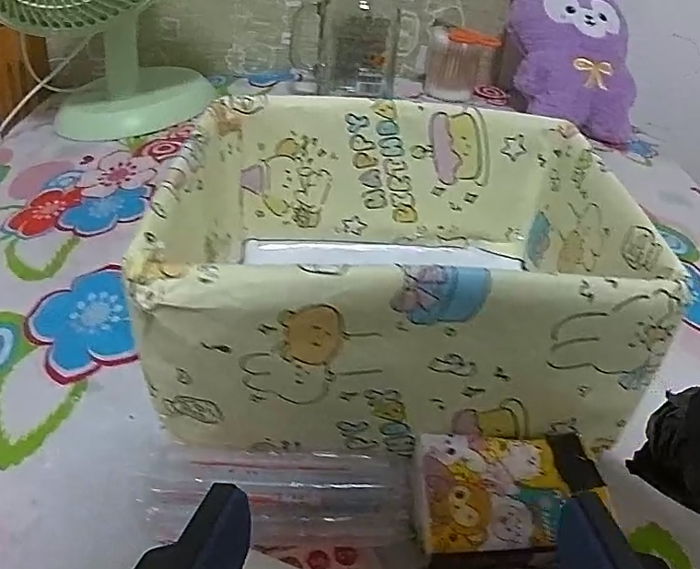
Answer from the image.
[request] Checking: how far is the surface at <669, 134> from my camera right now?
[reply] 69 centimetres
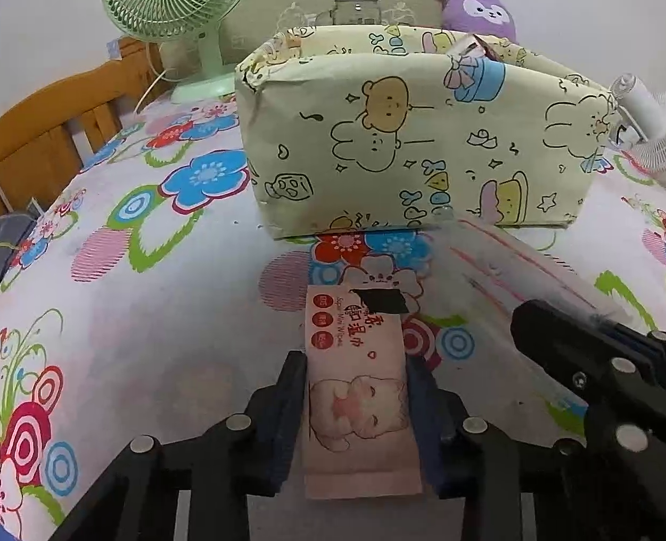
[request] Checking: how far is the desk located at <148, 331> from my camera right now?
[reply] 15 centimetres
